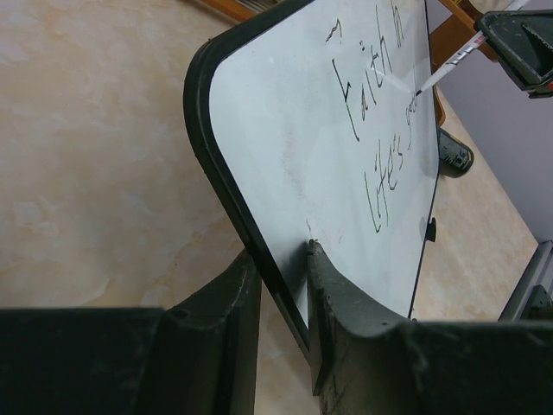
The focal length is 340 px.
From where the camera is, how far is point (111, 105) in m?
0.271

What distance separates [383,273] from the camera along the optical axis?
24.9cm

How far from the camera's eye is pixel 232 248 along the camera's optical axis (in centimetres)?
28.0

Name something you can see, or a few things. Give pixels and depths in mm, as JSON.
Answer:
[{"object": "whiteboard", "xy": [285, 147], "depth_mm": 131}]

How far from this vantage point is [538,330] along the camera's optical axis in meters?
0.034

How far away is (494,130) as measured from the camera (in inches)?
29.35

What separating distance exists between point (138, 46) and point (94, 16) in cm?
4.1

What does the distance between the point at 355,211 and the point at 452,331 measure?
164 mm

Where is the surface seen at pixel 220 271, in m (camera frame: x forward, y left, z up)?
(0.265, 0.047, -0.050)

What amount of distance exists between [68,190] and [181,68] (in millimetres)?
171

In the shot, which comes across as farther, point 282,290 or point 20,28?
point 20,28

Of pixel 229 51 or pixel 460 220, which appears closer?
pixel 229 51

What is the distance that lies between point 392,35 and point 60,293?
0.298 metres

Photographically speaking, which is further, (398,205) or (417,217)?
(417,217)

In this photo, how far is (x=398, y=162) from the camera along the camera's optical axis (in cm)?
28.4

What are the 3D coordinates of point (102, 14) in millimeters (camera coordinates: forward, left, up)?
(305, 164, 177)

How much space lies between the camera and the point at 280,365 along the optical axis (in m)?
0.262

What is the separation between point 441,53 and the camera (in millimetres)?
591
